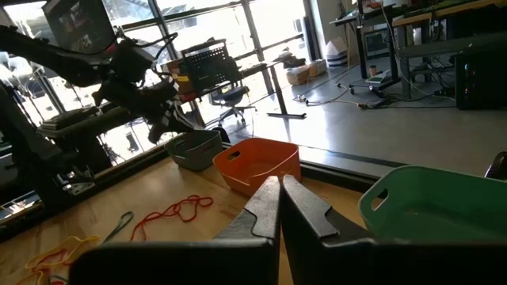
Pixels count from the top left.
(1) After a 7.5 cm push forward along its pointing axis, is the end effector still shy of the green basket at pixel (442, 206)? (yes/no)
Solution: Yes.
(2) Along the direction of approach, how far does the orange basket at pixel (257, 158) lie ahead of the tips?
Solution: 37.8 cm.
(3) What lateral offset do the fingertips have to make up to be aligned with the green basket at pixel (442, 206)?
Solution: 18.7 cm right.
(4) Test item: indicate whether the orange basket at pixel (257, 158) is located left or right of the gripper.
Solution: Left.
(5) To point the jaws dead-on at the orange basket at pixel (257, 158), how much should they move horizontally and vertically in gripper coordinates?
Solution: 1.3 cm left; 15.5 cm down.
